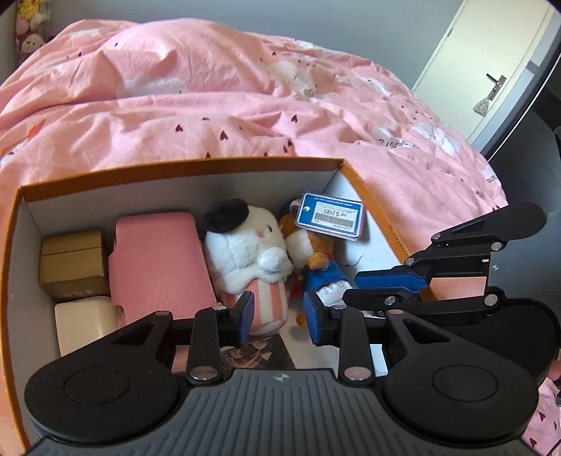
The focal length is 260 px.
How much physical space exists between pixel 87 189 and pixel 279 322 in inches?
7.15

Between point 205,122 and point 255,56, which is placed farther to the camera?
point 255,56

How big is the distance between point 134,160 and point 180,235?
0.409ft

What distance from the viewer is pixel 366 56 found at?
1.696 meters

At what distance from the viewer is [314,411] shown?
0.157 ft

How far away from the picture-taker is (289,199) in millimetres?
271

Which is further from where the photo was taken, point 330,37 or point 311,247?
point 330,37

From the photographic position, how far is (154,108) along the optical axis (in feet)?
1.187

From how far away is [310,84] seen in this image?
0.590m

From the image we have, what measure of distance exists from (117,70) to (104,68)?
27 mm

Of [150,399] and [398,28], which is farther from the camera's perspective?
[398,28]

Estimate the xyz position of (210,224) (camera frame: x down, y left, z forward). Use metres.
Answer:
(-0.008, 0.054, 0.196)

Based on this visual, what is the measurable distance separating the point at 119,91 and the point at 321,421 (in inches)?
20.96

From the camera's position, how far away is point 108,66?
322 mm

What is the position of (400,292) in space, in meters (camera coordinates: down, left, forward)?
(0.034, -0.071, 0.141)

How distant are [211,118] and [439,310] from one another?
328mm

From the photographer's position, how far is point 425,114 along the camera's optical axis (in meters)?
0.889

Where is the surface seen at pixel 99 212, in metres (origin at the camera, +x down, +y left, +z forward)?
(-0.017, 0.142, 0.169)

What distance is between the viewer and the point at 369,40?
5.163ft

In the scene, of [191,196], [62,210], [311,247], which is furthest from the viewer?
[311,247]

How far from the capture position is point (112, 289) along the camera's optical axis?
0.162 metres

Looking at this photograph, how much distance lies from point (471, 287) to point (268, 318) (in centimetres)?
21.0

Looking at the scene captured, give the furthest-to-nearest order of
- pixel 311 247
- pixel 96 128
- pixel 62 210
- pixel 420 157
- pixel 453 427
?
pixel 420 157 > pixel 96 128 > pixel 311 247 > pixel 62 210 > pixel 453 427
